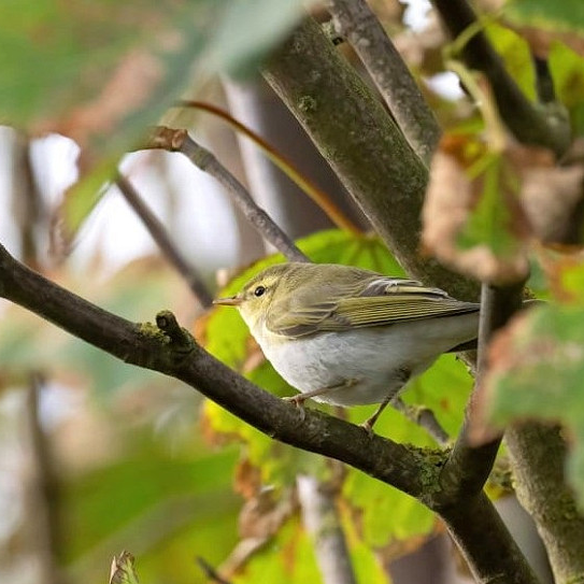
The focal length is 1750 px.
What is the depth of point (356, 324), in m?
0.692
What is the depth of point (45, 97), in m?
0.347
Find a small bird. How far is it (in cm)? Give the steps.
Pixel: (351, 330)
Edges: (213, 302), (471, 341)
Span in the image = sqrt((471 - 213)^2 + (341 - 302)^2) = 261 px
Physical span ≈ 10.2 cm
Distance from the camera = focal length * physical span / span in the image = 1750 * 10.2 / 261 = 68.4 cm
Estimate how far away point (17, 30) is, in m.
0.348
